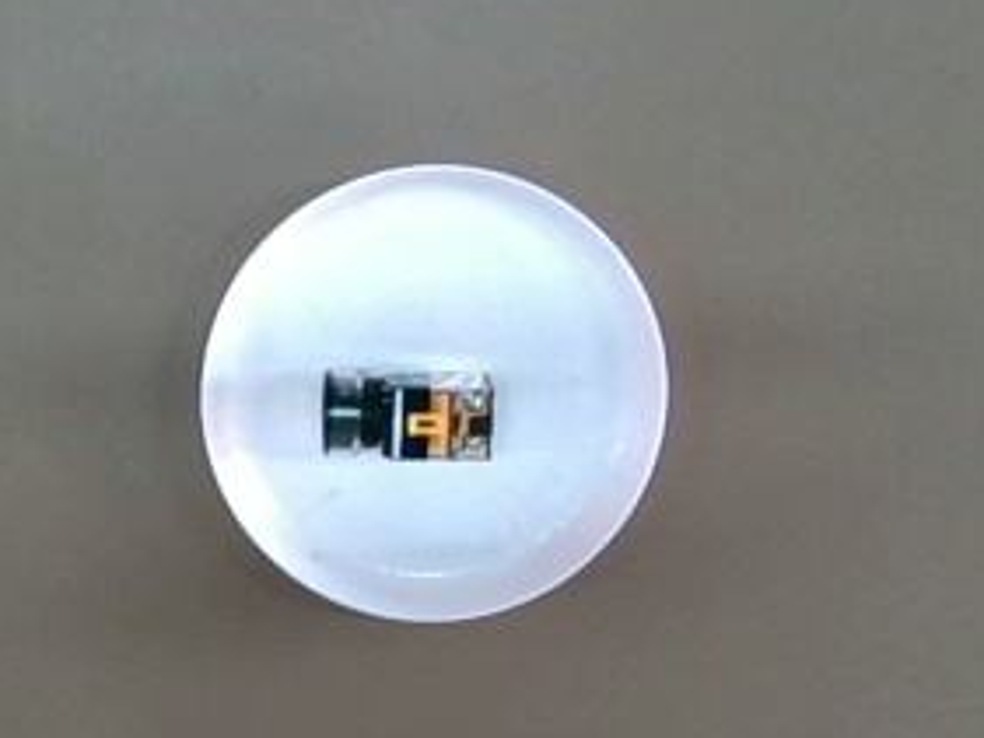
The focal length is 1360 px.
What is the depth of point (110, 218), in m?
0.54
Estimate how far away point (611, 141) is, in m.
0.53
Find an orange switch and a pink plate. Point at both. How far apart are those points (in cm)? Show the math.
Orange switch: at (411, 421), depth ≈ 52.9 cm
Pink plate: at (558, 292), depth ≈ 54.4 cm
Gap in the image plane ≈ 8.0 cm
Depth gap = 54.4 − 52.9 = 1.5 cm
Distance = √(gap in the image plane² + depth gap²) = √(8.0² + 1.5²) = 8.1 cm
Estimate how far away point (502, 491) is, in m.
0.57
